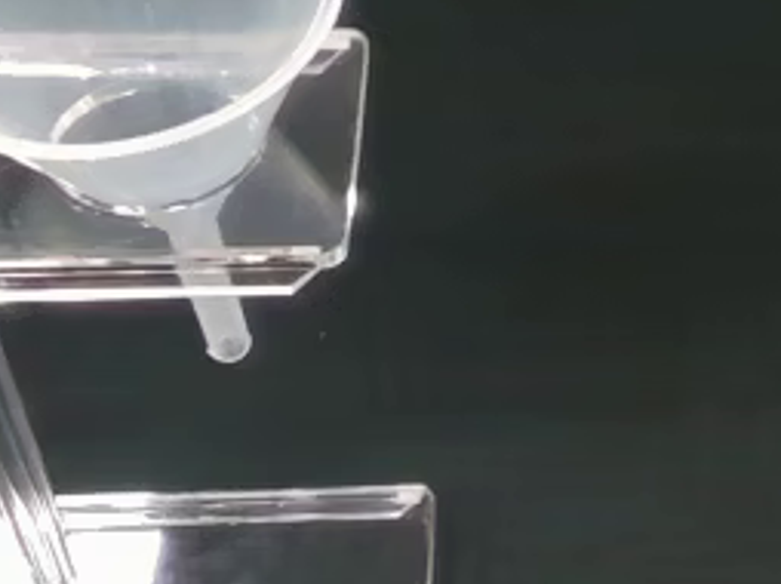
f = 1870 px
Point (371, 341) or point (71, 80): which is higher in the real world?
Point (71, 80) is higher.
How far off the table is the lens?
The camera is at 44.8 cm.
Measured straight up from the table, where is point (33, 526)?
Its height is 5.8 cm.
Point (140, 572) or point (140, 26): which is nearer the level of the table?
It's point (140, 572).
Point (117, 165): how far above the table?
Its height is 21.1 cm.
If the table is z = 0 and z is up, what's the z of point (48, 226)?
It's 18.0 cm up.
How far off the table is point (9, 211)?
Its height is 18.0 cm.
